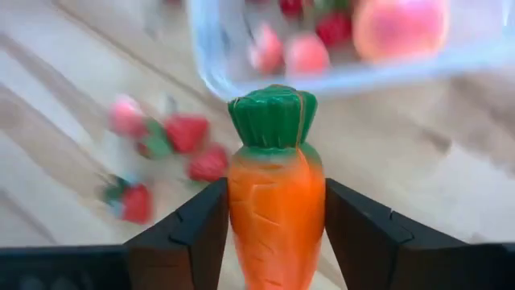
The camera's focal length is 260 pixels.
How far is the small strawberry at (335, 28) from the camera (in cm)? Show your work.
Real span ≈ 2.3 cm
Opposite edges: (327, 17), (344, 41)
Span in pixels = √((344 - 327)² + (41 - 17)²) = 29 px
Distance = focal length · real span / span in pixels = 260 · 2.3 / 29 = 20.6 cm
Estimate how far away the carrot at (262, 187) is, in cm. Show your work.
Real span ≈ 3.5 cm
Opposite edges: (228, 187), (324, 187)
Span in pixels = 324 - 228 = 96 px
Distance = focal length · real span / span in pixels = 260 · 3.5 / 96 = 9.5 cm
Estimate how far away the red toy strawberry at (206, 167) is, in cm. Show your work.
Real span ≈ 3.2 cm
Opposite edges: (192, 179), (226, 153)
Span in pixels = √((226 - 192)² + (179 - 153)²) = 43 px
Distance = focal length · real span / span in pixels = 260 · 3.2 / 43 = 19.3 cm
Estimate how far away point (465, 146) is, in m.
0.178
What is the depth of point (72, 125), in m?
0.248
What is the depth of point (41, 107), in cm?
25.7
